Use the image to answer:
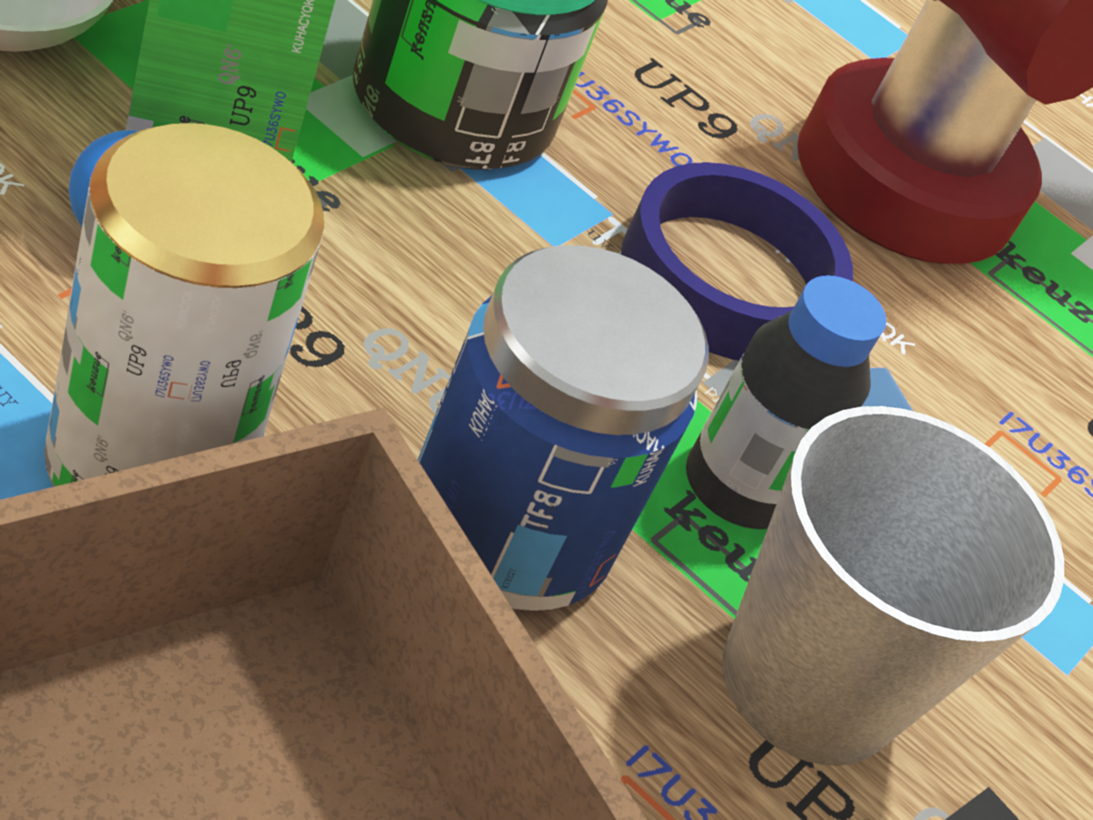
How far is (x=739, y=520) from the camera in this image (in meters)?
0.66

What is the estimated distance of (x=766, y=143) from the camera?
832 mm

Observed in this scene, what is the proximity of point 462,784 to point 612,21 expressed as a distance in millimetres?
437

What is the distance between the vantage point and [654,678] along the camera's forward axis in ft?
1.99

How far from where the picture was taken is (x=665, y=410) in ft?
1.79

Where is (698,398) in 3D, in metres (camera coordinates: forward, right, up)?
(0.704, 0.058, 0.004)

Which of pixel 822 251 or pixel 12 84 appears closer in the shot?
pixel 12 84

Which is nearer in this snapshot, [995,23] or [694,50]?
[995,23]

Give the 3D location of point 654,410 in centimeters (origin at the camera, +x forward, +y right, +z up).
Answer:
(54.2, 3.2, 0.0)

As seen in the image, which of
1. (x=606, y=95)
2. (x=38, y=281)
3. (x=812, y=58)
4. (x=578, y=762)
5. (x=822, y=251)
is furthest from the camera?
(x=812, y=58)

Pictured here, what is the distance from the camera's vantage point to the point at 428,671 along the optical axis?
1.778 ft

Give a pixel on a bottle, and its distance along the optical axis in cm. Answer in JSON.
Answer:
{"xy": [784, 397], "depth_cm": 62.1}

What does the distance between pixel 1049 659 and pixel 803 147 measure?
0.27m

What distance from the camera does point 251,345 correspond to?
52.4 centimetres

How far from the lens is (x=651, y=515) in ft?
2.15

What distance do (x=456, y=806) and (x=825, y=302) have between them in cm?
20.7

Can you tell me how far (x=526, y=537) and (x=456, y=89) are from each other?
0.22 m

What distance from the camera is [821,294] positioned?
617 millimetres
